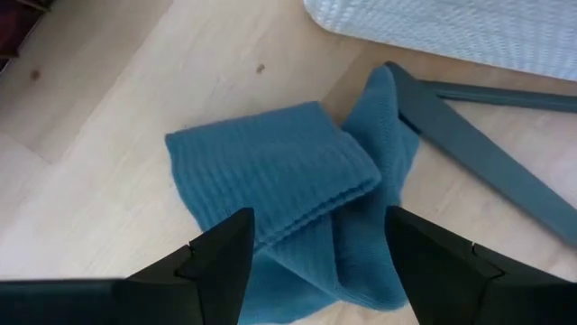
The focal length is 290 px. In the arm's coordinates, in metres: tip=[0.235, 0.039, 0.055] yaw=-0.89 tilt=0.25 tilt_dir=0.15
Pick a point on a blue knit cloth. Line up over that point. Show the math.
Blue knit cloth: pixel (275, 162)
Where the gripper would land: (313, 210)
Offset right in the image: about -0.013 m
Offset up in the image: about 0.017 m
Image right, in the arm's axes = (cos(yaw), sin(yaw)) = (cos(-0.89), sin(-0.89)) = (0.629, -0.777)
Image up, in the arm's axes = (-sin(yaw), cos(yaw)) = (0.777, 0.629)
Move = offset right * image right + offset up * image up = -0.013 * (0.629, -0.777) + 0.017 * (0.777, 0.629) = (0.005, 0.021) m
New position = tip + move = (0.235, 0.039) + (0.005, 0.021) = (0.240, 0.060) m
Distance to move = sqrt(0.005^2 + 0.021^2) = 0.022 m
Already lined up (within 0.02 m)? 0.022 >= 0.02, so no
